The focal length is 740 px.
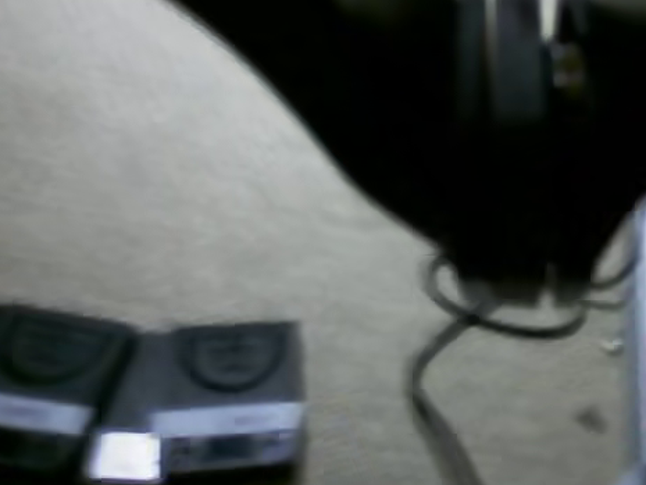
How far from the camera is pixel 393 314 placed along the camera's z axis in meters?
0.631

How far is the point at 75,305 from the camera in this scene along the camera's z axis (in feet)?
2.096

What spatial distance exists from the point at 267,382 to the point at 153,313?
0.116 metres

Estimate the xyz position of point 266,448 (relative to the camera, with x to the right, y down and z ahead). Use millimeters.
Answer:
(-37, 141, 555)

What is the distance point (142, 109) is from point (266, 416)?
0.322 m

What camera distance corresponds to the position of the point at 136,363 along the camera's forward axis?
60.4 cm

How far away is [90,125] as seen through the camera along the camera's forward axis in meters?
0.721

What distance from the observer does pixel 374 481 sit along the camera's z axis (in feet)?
1.870

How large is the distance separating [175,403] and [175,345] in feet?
0.147

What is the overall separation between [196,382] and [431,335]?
0.181 m

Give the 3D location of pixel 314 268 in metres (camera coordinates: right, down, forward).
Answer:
(-0.008, 0.022, 0.653)

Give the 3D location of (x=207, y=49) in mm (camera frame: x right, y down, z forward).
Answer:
(-113, -191, 768)

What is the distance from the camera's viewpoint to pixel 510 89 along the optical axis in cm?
8.8

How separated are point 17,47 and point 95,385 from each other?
13.98 inches

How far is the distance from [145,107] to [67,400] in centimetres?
28.1

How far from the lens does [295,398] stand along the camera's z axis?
0.570 m

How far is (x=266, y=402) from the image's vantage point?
57.0 cm

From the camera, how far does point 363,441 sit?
585 millimetres
